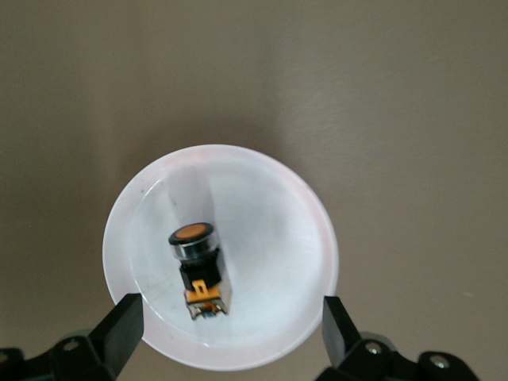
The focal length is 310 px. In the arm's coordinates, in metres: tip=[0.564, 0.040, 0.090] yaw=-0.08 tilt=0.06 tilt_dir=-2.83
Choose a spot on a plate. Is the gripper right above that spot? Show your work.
Plate: at (272, 224)
Going straight down, the gripper lands at: (247, 249)
Offset right in the picture ≈ 0.020 m
Offset up in the picture ≈ 0.021 m
Picture right, in the arm's axes = (cos(yaw), sin(yaw)) = (cos(-0.08), sin(-0.08)) = (0.997, -0.080)
Picture up, in the arm's axes = (-sin(yaw), cos(yaw)) = (0.080, 0.997)
Move = offset right × picture right + offset up × picture up = 0.020 × (0.997, -0.080) + 0.021 × (0.080, 0.997) = (0.022, 0.019) m
Target = tip + move = (0.564, 0.040) + (0.022, 0.019) = (0.586, 0.059) m
Distance to move = √(0.022² + 0.019²) = 0.029 m
Lined up (within 0.02 m)? 0.029 ≥ 0.02, so no
